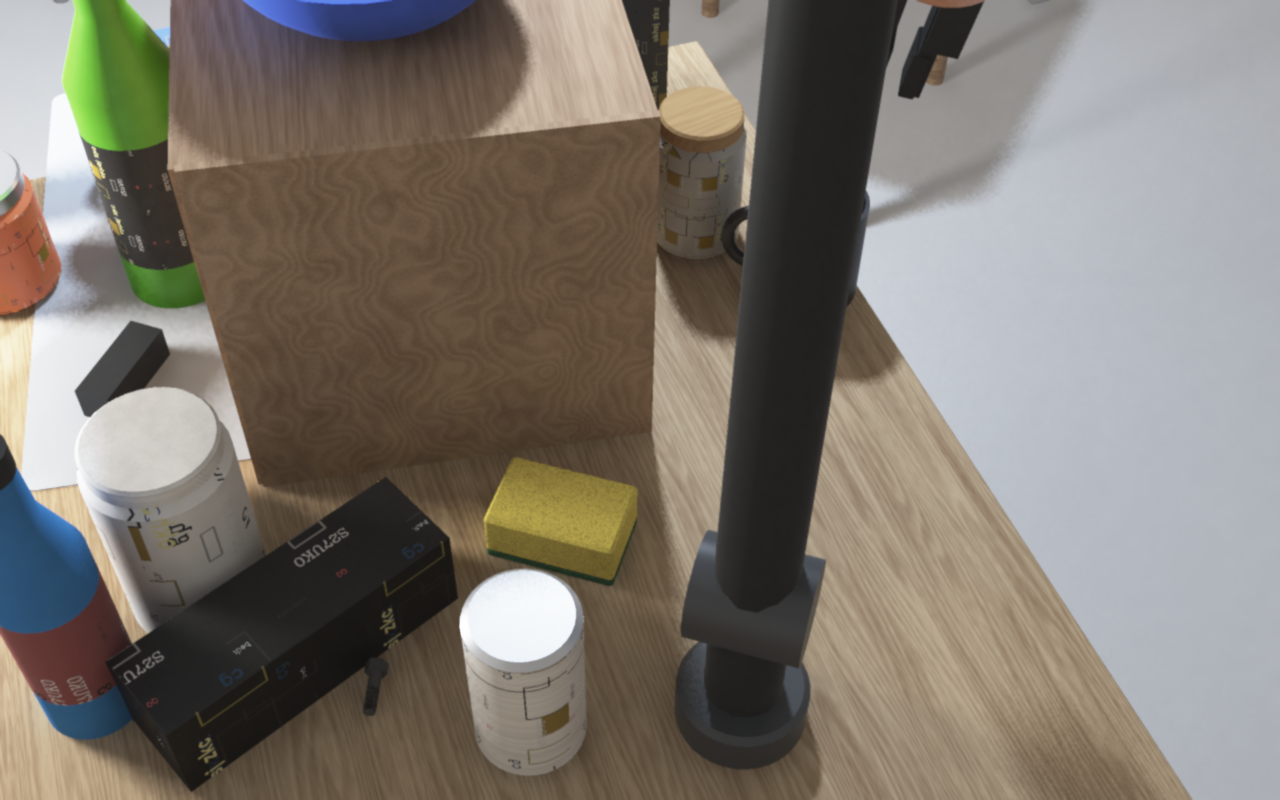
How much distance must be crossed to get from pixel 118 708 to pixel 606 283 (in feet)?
1.260

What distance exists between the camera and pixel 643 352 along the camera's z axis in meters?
0.987

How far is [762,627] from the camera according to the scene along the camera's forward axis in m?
0.784

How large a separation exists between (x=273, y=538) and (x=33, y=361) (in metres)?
0.251

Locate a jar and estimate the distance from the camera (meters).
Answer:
[699, 169], 1.092 meters

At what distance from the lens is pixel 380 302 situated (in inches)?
35.75

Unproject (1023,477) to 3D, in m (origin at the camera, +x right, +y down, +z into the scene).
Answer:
(0.458, 0.093, 1.797)

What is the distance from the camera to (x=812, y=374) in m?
0.657

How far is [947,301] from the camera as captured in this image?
6.539ft

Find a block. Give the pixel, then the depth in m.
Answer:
(123,367), 1.048 m

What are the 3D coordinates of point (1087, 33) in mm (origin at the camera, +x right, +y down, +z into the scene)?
(712, -583, 2397)

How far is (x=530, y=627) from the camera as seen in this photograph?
2.625ft

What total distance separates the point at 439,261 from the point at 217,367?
273mm

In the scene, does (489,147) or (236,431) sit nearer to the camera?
(489,147)

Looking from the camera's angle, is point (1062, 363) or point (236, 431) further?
point (1062, 363)

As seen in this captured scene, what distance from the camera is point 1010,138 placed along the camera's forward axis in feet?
7.284

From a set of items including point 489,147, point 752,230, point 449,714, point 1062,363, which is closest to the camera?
point 752,230

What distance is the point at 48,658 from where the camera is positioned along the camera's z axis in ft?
2.694

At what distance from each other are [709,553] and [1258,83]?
73.30 inches
